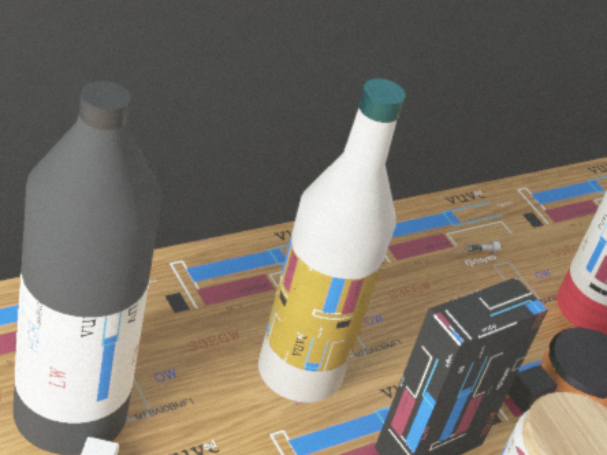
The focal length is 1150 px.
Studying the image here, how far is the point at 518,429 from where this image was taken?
0.840 meters

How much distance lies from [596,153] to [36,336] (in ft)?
4.074

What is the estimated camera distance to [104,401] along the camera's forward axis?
0.867m

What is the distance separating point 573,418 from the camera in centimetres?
83.5

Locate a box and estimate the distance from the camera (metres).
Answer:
(458, 376), 0.861 metres

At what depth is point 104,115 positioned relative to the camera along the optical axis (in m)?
0.719

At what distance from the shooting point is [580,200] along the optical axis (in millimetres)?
1277

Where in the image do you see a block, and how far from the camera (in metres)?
(531, 387), 1.006 metres

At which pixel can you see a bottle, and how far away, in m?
[84, 278], 0.771 m

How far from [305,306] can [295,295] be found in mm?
12

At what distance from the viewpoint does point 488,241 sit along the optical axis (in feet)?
3.907

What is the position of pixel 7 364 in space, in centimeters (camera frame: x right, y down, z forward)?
(-23.9, 11.1, 95.1)

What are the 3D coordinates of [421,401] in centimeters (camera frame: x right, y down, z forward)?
(9.1, 13.4, 88.4)

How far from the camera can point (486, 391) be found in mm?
909

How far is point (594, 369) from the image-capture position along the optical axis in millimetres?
1029
